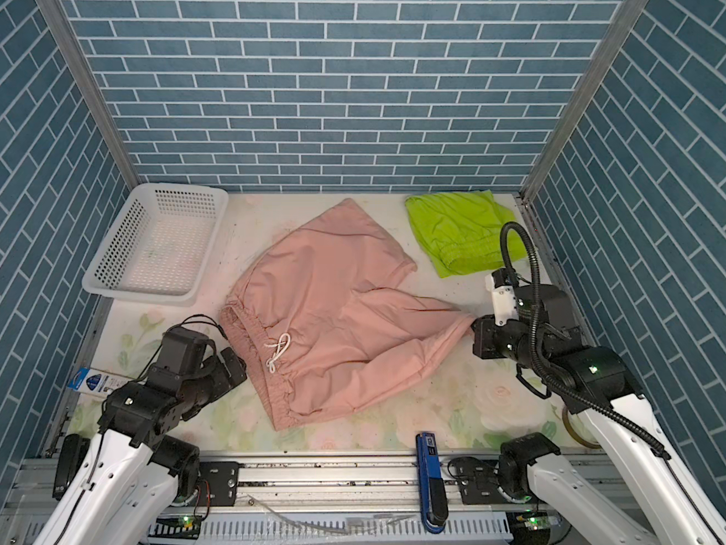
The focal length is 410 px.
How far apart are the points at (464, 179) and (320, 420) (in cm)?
82.7
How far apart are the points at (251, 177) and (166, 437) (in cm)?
76.2
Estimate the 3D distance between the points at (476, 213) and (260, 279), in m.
0.626
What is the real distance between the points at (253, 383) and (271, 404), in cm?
7.0
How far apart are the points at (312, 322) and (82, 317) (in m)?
0.557
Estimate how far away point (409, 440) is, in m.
0.804
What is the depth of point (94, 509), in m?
0.453
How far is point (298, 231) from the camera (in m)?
1.151
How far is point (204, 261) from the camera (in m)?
0.964
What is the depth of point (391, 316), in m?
0.954
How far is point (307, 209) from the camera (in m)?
1.213
